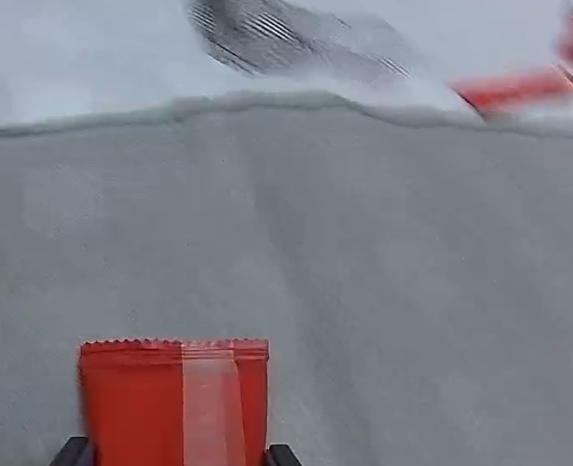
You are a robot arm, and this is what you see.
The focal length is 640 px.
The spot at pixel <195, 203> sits 0.234 m from the camera.
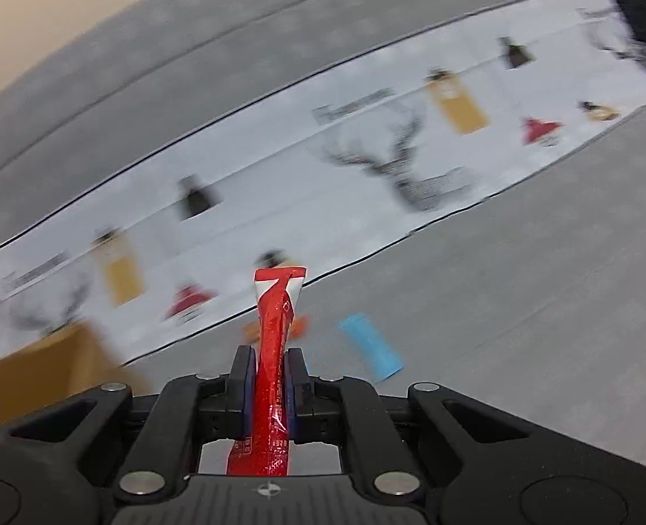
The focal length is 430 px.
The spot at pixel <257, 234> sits 0.634 m from the camera.
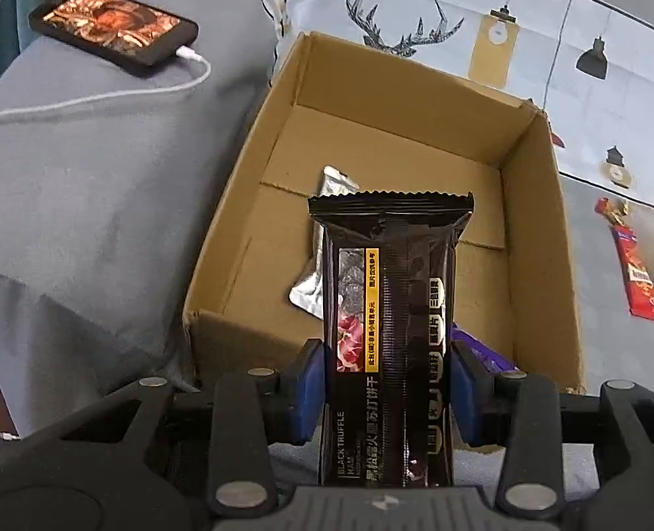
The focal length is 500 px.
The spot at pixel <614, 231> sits 0.585 m from the camera.
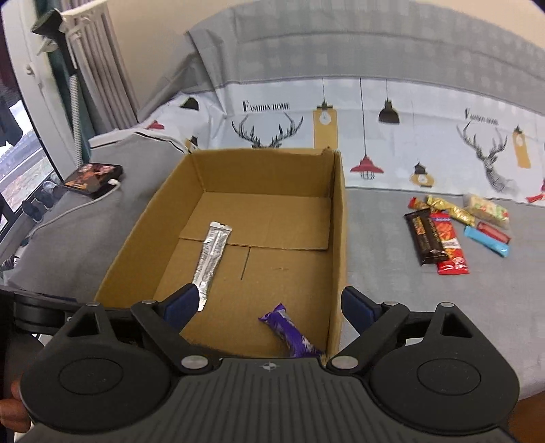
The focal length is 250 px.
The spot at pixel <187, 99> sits 0.630 m from the camera.
